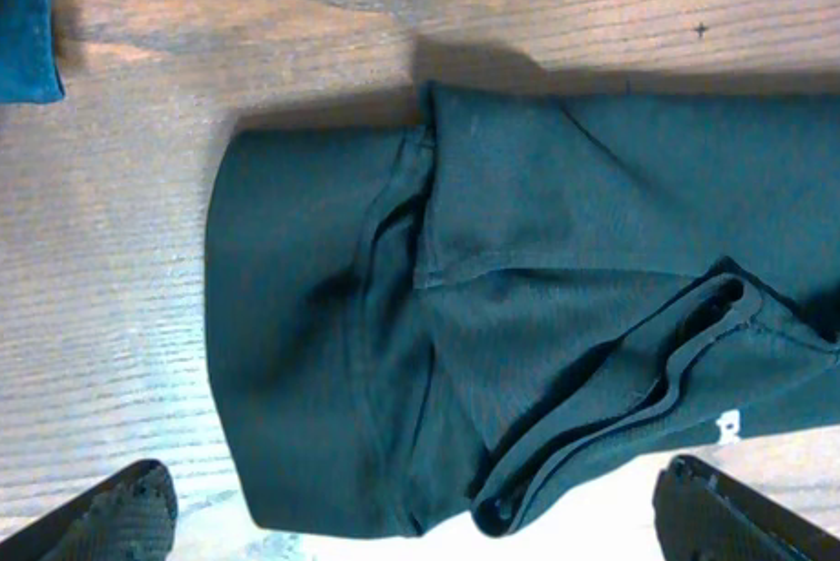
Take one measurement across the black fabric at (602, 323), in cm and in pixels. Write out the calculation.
True size ≈ 16.7 cm
Edges: (600, 97), (604, 472)
Apparent size = √((604 - 600)² + (472 - 97)²) = 375 px
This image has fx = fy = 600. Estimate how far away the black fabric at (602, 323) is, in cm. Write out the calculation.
Distance = focal length × true size / apparent size = 600 × 16.7 / 375 = 26.7 cm
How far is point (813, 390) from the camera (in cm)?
28.1
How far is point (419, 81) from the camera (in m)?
0.23
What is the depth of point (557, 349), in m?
0.25
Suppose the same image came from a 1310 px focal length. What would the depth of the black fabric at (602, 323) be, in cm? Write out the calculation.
Distance = focal length × true size / apparent size = 1310 × 16.7 / 375 = 58.3 cm
